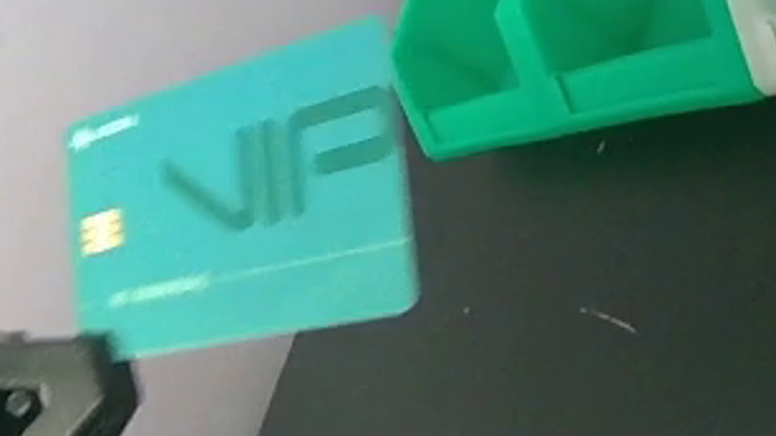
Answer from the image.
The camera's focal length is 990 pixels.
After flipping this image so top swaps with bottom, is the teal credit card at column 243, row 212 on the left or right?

Left

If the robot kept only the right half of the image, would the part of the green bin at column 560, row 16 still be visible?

Yes

